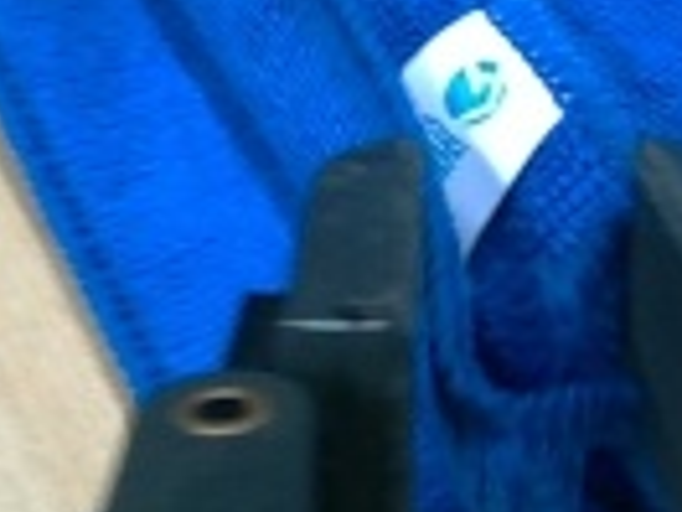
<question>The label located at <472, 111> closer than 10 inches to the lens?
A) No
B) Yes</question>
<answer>B)</answer>
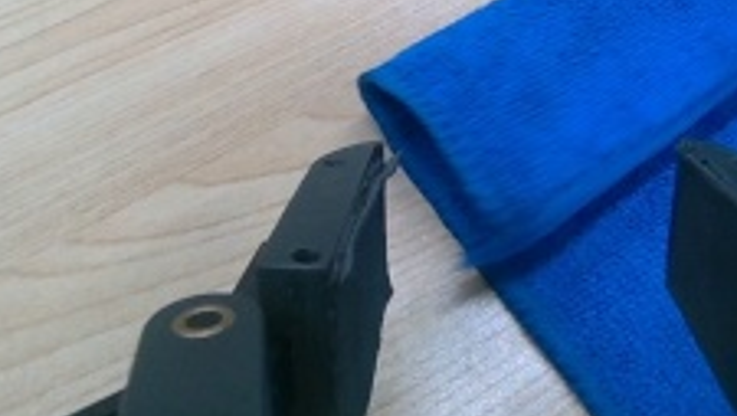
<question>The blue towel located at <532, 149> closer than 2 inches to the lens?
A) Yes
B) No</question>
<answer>B)</answer>
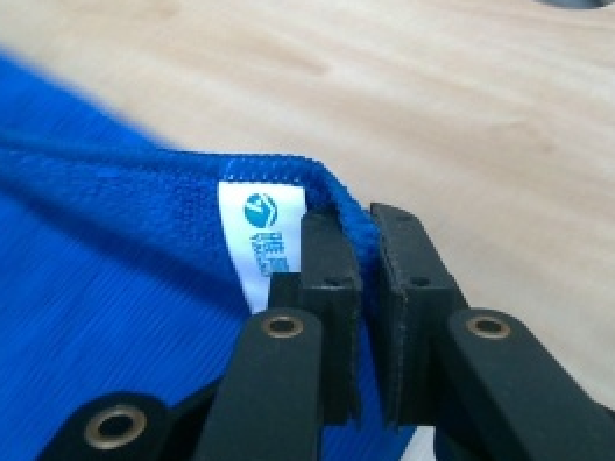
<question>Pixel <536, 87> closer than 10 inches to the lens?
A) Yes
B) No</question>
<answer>A)</answer>
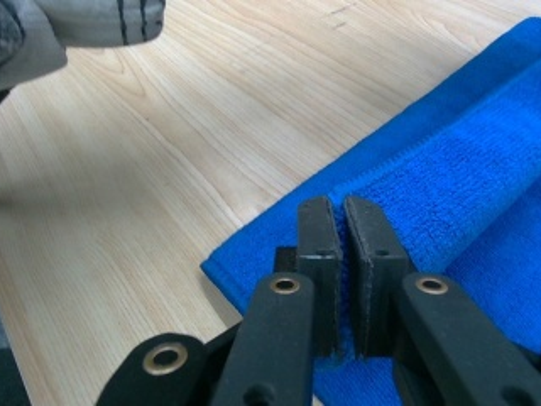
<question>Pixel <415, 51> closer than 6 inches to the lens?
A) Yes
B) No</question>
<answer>B)</answer>
